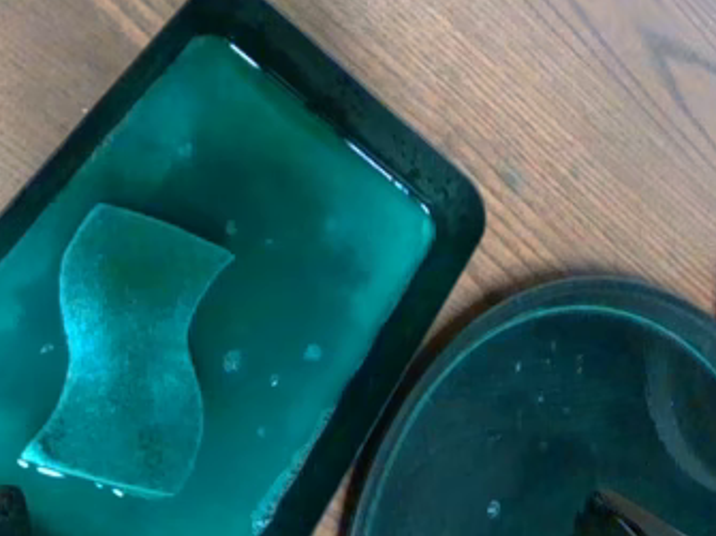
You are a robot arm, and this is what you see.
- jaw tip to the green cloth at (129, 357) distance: 23.7 cm
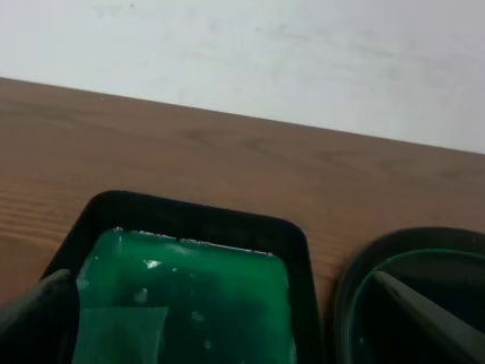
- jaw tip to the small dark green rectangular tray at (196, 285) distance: 21.5 cm
